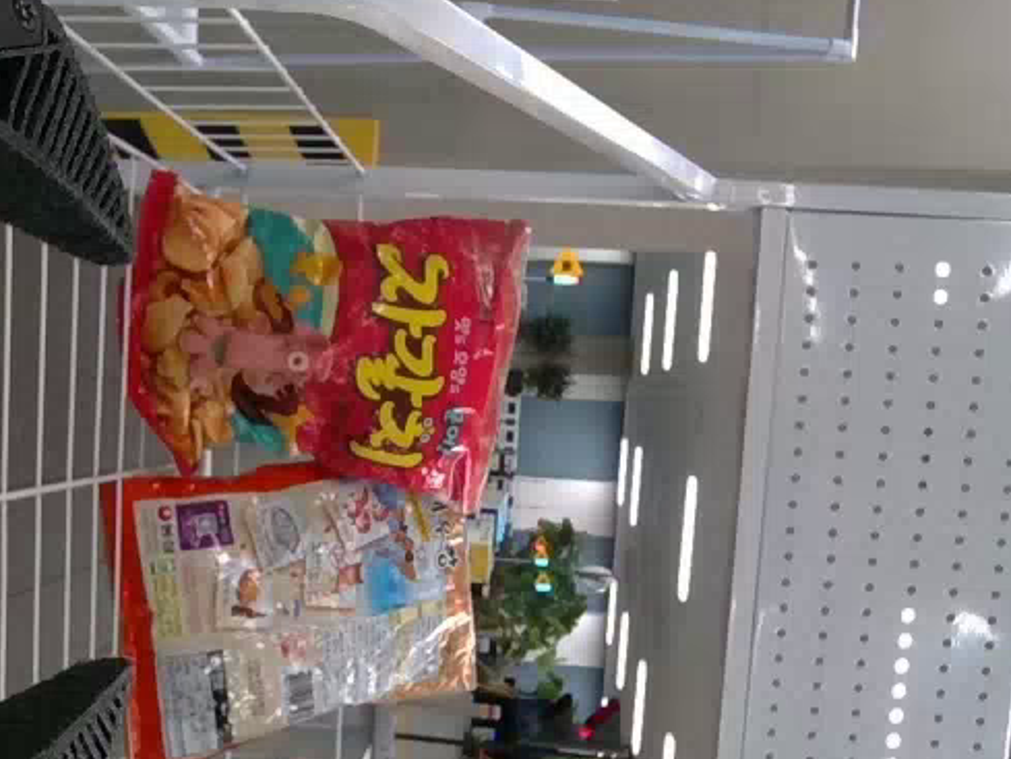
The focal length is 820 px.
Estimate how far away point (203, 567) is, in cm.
43.8
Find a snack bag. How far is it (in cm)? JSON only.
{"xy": [352, 344], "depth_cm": 42.4}
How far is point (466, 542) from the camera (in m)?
0.515
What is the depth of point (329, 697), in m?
0.475
